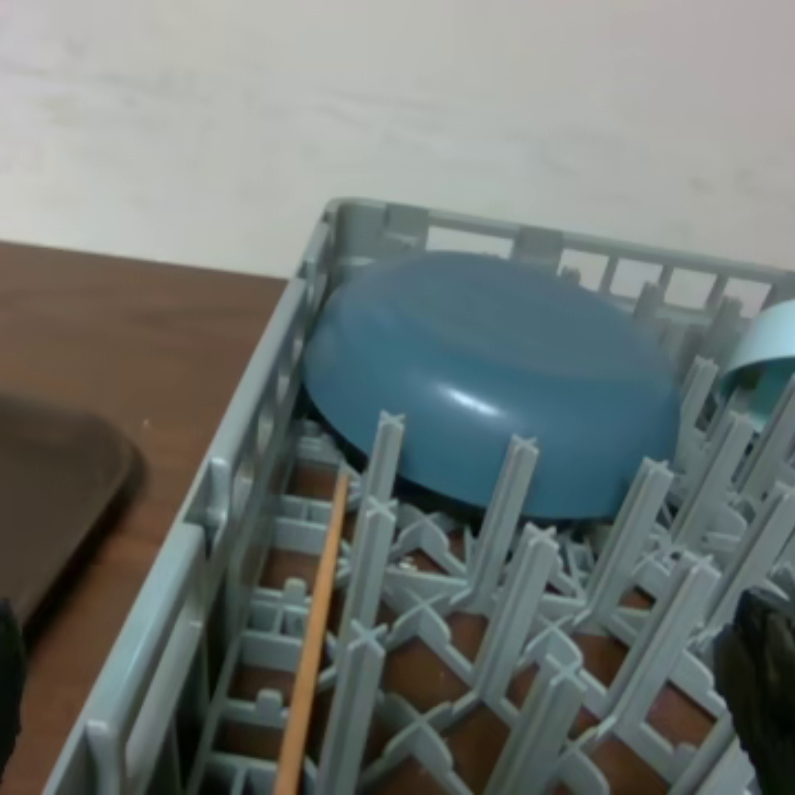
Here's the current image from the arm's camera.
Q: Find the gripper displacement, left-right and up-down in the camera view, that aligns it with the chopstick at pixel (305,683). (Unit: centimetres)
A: 2.0 cm left and 13.0 cm down to line up with the chopstick at pixel (305,683).
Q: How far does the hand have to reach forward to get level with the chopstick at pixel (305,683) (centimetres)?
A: That'd be 11.9 cm.
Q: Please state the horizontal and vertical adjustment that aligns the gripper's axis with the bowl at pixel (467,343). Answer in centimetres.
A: The sideways and vertical offset from the gripper's axis to the bowl at pixel (467,343) is 4.7 cm right and 4.4 cm down.
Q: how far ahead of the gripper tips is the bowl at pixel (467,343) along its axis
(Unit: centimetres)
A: About 23.9 cm.
